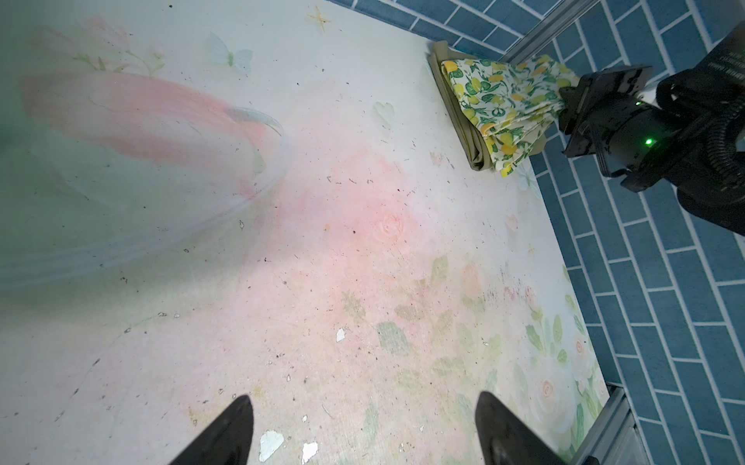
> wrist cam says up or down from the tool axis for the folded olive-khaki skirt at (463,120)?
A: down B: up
B
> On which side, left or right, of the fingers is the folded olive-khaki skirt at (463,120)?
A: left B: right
B
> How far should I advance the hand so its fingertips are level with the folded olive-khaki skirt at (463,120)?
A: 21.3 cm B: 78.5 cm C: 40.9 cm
C
